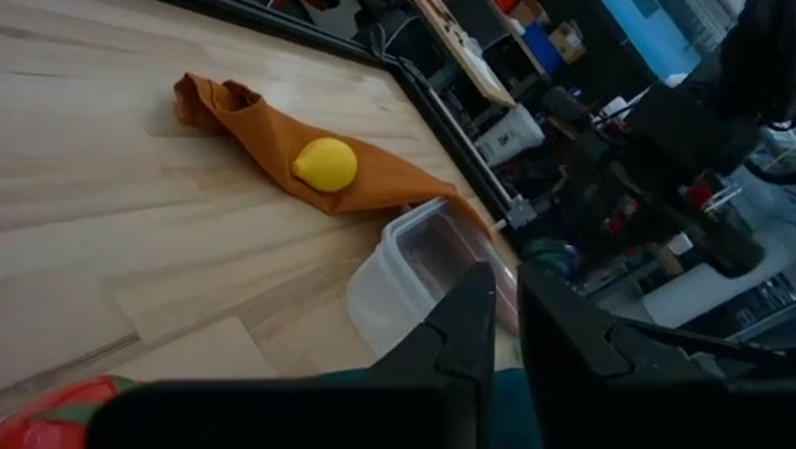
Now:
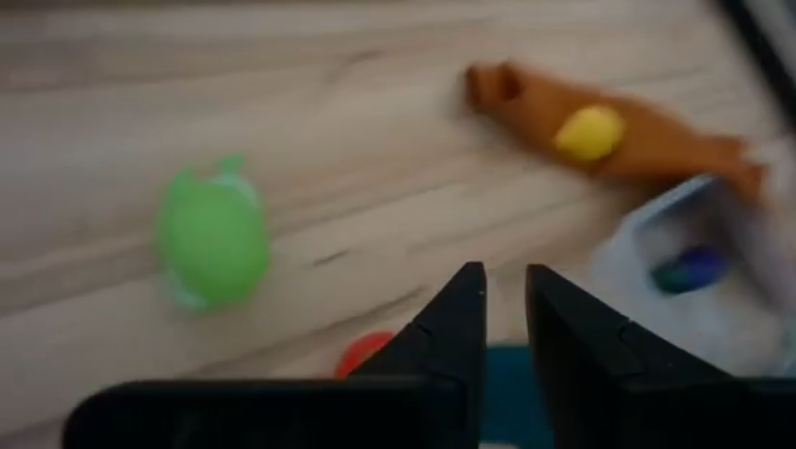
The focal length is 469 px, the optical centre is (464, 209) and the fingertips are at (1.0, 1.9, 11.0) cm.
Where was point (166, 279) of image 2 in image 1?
out of view
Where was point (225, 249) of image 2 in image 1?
out of view
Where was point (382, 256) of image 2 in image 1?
[68, 285]
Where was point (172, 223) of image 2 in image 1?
out of view
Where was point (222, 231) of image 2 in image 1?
out of view
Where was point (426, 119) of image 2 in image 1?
[126, 128]
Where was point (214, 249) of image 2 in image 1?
out of view
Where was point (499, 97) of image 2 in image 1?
[230, 108]
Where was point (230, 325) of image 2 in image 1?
out of view
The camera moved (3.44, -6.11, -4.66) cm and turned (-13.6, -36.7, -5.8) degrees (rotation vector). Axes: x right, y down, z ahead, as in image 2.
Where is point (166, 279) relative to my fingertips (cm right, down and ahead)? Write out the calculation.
Same point in image 1: out of view, so can't triangulate
Depth by eye ≈ 24.5 cm
Right of the camera ≈ -15.8 cm
Down from the camera ≈ 3.7 cm
From the fingertips = (right, down, depth) − fingertips = (-15.8, 3.7, 24.5) − (1.0, 1.9, 11.0) = (-16.8, 1.8, 13.5) cm
Would closing now pinch that exact spot? no
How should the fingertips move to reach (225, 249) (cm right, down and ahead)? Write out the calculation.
Same point in image 1: out of view, so can't triangulate
Depth by eye ≈ 22.4 cm
Right of the camera = (x − centre x) × depth / focal length = (225 − 464) × 22.4 / 469 = -11.4 cm
Down from the camera = (y − centre y) × depth / focal length = (249 − 209) × 22.4 / 469 = 1.9 cm
From the fingertips = (right, down, depth) − fingertips = (-11.4, 1.9, 22.4) − (1.0, 1.9, 11.0) = (-12.4, 0.0, 11.4) cm
Would closing now pinch that exact spot? no
